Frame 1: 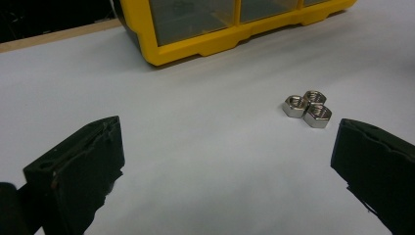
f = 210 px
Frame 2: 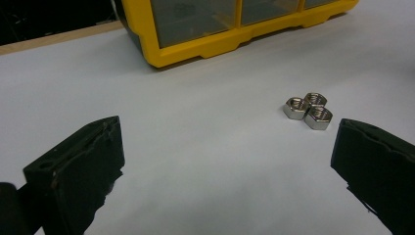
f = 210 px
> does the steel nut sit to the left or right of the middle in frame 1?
right
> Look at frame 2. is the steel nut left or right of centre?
right
